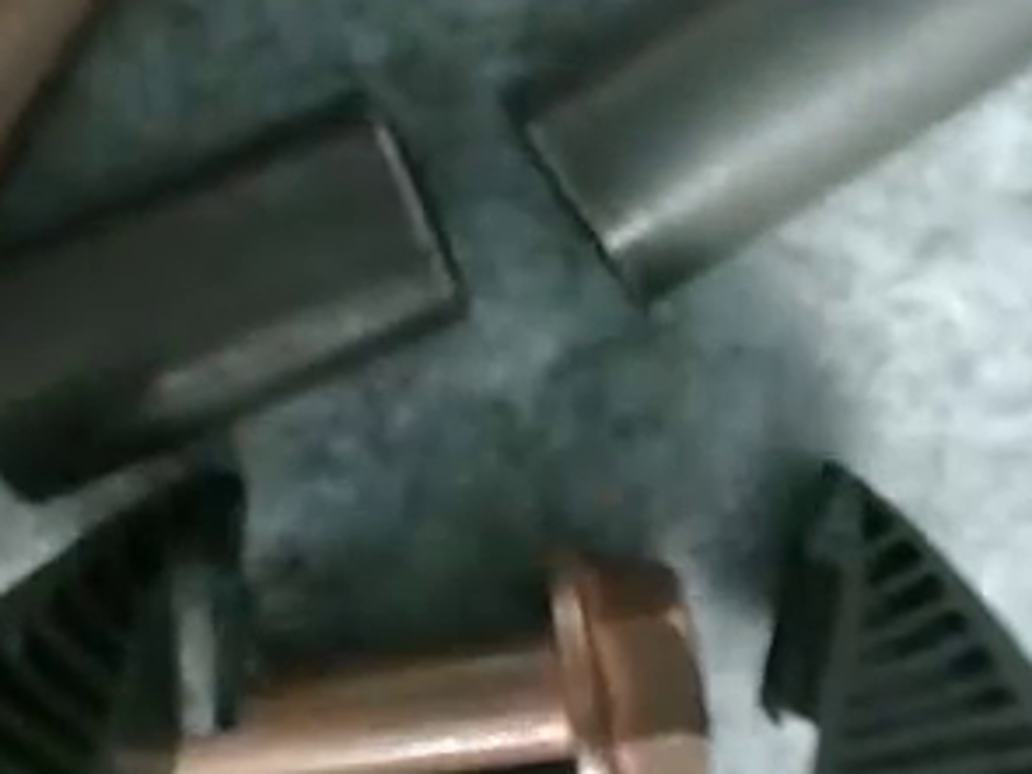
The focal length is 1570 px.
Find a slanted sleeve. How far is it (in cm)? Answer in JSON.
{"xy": [211, 285], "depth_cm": 10.2}
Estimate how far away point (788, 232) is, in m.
0.113
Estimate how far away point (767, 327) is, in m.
0.114
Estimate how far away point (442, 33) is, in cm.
11.1
